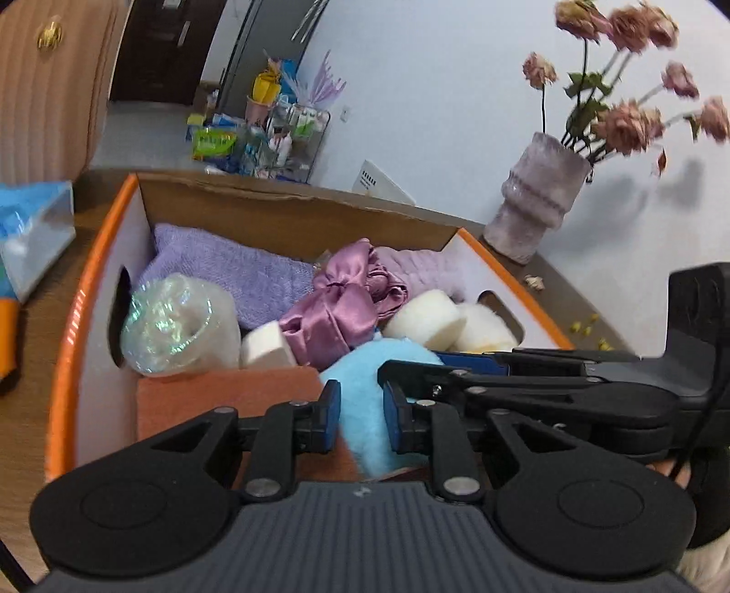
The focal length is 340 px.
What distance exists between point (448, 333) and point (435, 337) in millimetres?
13

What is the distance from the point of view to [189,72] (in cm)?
302.7

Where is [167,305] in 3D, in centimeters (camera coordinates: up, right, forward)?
(0.0, -9.2, 14.2)

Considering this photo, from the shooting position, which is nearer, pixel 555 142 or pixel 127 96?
pixel 555 142

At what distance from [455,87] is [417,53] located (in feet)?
1.122

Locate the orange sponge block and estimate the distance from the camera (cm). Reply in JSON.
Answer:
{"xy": [228, 397], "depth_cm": 14.7}

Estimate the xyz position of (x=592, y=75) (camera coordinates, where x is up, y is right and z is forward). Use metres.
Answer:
(0.323, 0.323, 0.315)

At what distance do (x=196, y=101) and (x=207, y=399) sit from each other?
4.487 m

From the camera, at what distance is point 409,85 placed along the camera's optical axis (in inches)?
46.35

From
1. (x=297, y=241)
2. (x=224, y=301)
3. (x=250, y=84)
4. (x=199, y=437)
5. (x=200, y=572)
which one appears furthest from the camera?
(x=250, y=84)

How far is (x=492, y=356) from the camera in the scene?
0.612 feet

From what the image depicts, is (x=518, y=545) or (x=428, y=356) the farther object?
(x=428, y=356)

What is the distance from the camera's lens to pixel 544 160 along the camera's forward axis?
1.593 ft

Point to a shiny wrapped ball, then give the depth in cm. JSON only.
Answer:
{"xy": [169, 319], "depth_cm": 14.0}

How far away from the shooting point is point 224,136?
7.078 ft

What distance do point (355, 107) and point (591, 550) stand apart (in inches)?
71.24

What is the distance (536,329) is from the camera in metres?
0.273

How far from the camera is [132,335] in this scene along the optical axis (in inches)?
5.42

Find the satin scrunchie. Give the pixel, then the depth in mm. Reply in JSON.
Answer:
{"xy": [342, 306], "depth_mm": 210}

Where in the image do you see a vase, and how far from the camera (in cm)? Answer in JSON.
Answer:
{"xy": [539, 201], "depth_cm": 51.5}

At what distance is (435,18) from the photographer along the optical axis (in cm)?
100.9
